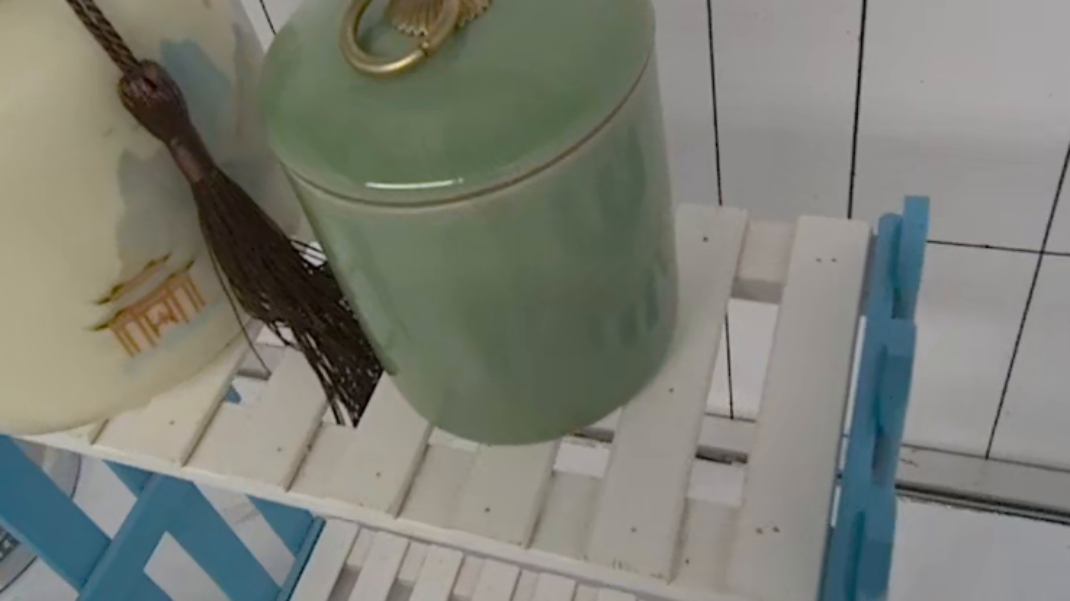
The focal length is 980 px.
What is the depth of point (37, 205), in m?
0.20
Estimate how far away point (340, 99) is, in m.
0.18
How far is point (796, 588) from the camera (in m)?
0.20
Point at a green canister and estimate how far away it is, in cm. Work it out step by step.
Position in the image: (459, 80)
Edges: (333, 266), (659, 103)
Size in the image = √((659 − 333)² + (266 − 103)²) = 364 px
Actual size ≈ 7.0 cm
Depth = focal length × actual size ÷ size in the image = 980 × 7.0 ÷ 364 = 18.8 cm
